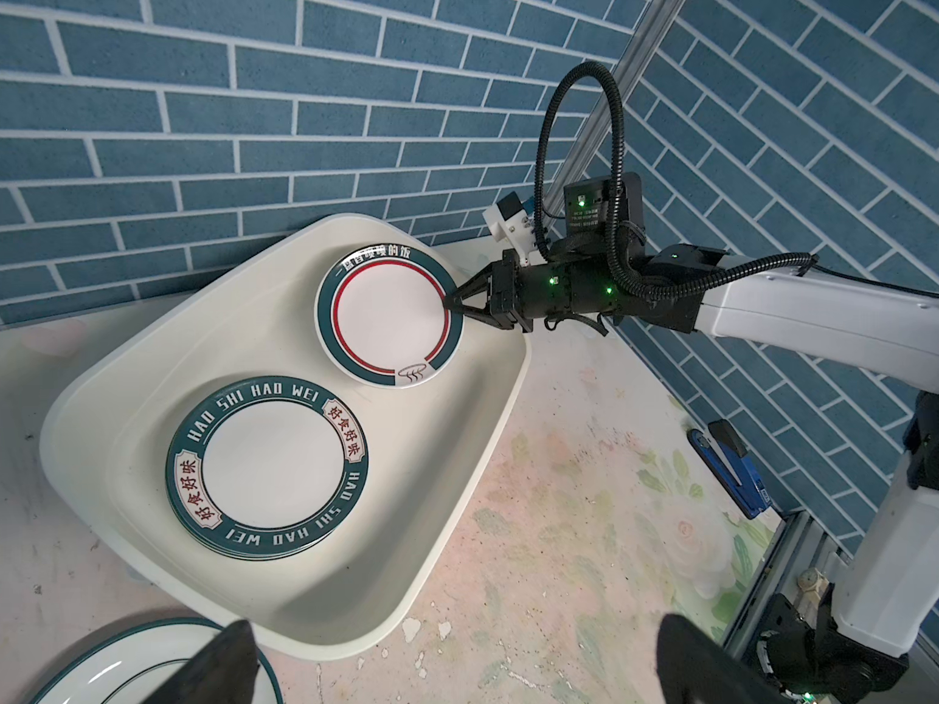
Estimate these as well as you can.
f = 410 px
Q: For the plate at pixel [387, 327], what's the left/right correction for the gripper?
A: Left by 3.1 inches.
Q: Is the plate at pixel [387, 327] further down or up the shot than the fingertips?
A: Up.
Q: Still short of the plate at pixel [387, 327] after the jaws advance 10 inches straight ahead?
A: Yep.
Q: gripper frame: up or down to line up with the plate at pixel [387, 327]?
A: Down.
